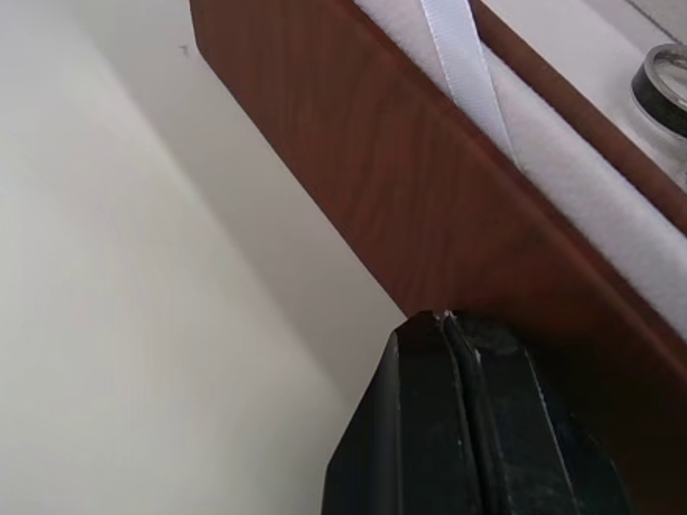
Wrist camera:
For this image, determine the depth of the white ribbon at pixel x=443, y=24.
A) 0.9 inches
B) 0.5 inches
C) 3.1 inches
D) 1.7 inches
C

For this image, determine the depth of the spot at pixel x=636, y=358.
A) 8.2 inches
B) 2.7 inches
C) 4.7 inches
B

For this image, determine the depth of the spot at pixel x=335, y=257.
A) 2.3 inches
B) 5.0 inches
B

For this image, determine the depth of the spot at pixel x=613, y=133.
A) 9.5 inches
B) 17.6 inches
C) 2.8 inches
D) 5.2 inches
C

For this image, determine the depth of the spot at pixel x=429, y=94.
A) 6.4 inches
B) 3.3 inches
B

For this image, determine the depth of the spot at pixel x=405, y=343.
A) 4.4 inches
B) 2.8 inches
B

